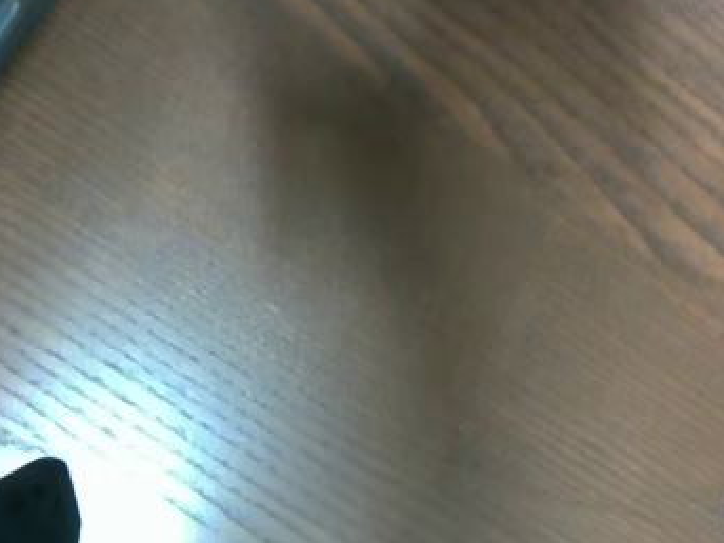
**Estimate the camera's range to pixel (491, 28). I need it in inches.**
10.6

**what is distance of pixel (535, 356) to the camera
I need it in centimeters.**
27.9

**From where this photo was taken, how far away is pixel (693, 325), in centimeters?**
28.9

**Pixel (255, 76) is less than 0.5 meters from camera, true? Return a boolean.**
True

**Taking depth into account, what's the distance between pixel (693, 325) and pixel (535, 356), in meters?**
0.074

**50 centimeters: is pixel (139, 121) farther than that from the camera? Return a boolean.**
False

